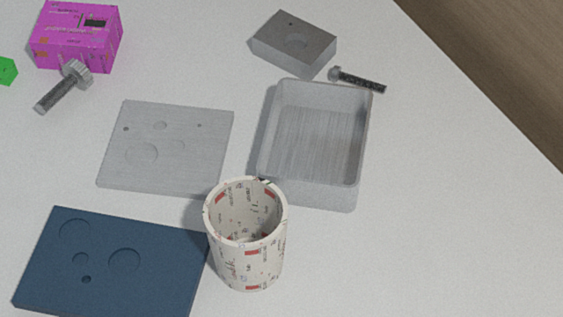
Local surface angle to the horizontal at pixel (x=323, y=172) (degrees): 0
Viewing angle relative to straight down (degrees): 37
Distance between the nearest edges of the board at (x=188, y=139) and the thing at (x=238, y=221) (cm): 4.9
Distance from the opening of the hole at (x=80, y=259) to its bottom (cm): 0.4
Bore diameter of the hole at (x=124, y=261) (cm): 3.2
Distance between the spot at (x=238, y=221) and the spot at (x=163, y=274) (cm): 9.0
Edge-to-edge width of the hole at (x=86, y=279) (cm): 0.9
